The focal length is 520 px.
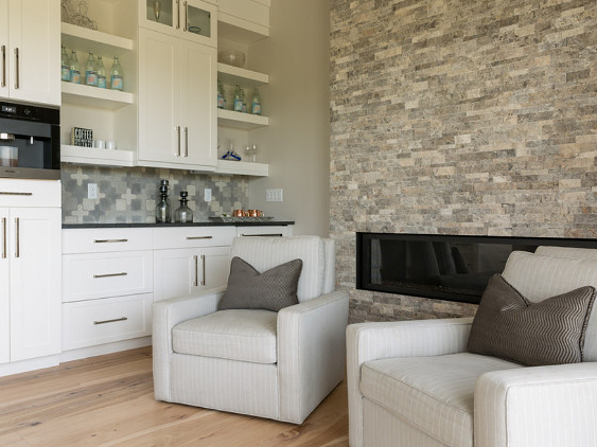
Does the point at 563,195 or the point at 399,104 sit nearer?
the point at 563,195

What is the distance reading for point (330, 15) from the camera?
12.9 ft

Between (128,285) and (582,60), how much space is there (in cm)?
299

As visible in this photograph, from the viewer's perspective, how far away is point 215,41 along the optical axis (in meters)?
4.17

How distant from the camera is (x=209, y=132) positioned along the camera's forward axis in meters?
4.15

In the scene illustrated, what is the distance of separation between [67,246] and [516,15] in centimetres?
296

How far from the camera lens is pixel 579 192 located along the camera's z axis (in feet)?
8.92

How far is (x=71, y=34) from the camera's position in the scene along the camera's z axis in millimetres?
3398

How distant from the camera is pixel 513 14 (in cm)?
293

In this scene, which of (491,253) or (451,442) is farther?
(491,253)

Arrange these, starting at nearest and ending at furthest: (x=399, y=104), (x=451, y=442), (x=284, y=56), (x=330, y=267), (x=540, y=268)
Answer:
(x=451, y=442)
(x=540, y=268)
(x=330, y=267)
(x=399, y=104)
(x=284, y=56)

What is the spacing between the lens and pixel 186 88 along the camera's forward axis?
3.98 meters

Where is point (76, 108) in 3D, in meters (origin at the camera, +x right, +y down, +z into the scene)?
(-1.63, -0.85, 3.75)

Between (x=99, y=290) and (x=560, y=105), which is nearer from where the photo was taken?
(x=560, y=105)

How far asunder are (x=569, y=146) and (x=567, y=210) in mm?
332

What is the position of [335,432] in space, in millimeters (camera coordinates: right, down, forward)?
(158, 897, 2227)

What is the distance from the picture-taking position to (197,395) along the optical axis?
2.44 meters

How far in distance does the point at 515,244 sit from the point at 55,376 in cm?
275

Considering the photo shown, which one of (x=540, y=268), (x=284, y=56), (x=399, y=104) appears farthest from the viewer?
(x=284, y=56)

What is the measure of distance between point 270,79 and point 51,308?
108 inches

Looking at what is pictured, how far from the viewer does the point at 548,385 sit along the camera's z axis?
1.40m

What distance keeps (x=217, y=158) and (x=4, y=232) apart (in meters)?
2.08

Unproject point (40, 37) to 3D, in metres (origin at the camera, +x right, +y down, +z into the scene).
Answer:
(-1.54, -1.11, 3.03)
